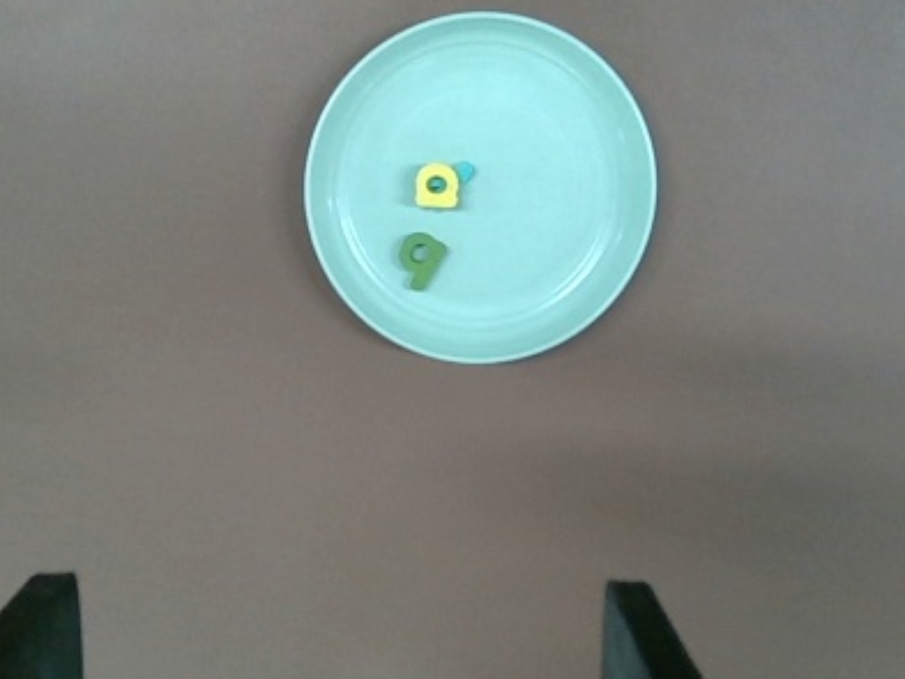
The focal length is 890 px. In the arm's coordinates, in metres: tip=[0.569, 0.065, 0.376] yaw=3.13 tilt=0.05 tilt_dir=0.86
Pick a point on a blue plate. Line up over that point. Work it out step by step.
Blue plate: pixel (507, 97)
Going straight down, the gripper lands at: (403, 280)
Error right in the picture ≈ 0.062 m
Error up in the picture ≈ 0.106 m
Picture right, in the arm's axes = (cos(yaw), sin(yaw)) = (cos(3.13), sin(3.13)) = (-1.000, 0.012)
Picture up, in the arm's axes = (-sin(yaw), cos(yaw)) = (-0.012, -1.000)
Move = error right × picture right + error up × picture up = 0.062 × (-1.000, 0.012) + 0.106 × (-0.012, -1.000) = (-0.063, -0.105) m
Goal = tip + move = (0.569, 0.065) + (-0.063, -0.105) = (0.506, -0.040) m
Distance to move = √((-0.063)² + (-0.105)²) = 0.122 m
Lined up before the move (within 0.02 m)? 0.122 ≥ 0.02, so no
